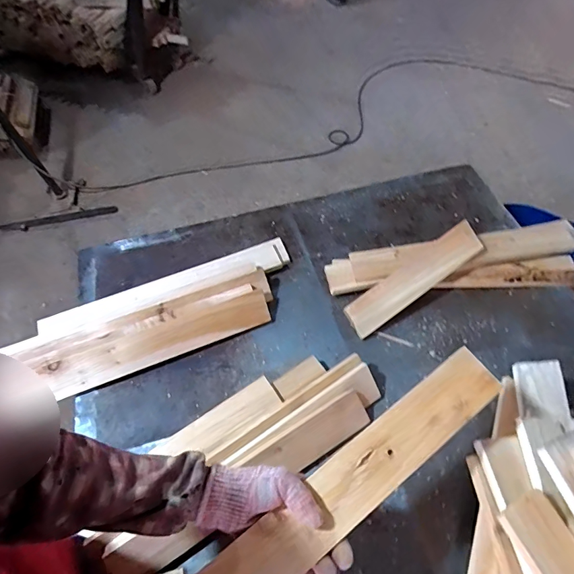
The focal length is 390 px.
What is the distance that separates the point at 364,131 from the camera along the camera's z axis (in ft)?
6.648

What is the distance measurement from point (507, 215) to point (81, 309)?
0.949 metres

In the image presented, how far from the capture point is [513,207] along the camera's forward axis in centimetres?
119.6

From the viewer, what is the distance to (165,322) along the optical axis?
746 millimetres

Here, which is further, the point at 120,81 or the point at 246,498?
the point at 120,81

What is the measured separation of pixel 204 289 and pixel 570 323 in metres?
0.712

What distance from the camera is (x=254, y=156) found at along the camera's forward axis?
206.8 centimetres

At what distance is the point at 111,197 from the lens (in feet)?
6.438

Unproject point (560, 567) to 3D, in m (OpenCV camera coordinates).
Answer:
(0.313, 0.322, 0.442)

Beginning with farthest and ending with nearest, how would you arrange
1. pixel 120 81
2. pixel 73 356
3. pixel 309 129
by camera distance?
1. pixel 120 81
2. pixel 309 129
3. pixel 73 356

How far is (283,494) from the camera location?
0.408 meters

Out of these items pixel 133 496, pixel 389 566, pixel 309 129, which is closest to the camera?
pixel 133 496

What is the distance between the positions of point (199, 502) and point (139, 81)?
2.495 metres

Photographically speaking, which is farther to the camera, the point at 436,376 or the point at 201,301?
the point at 201,301

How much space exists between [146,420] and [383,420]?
0.431 metres

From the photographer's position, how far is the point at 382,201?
96.3 cm

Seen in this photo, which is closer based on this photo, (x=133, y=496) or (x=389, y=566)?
(x=133, y=496)

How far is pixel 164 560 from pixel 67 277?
4.914 feet

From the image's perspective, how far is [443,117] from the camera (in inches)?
77.82

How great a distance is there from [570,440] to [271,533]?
0.392 m

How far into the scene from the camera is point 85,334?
0.732m

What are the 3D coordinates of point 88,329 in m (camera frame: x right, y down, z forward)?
(-0.377, 0.081, 0.738)

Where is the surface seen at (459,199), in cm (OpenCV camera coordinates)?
(41.5, -21.0, 95.7)
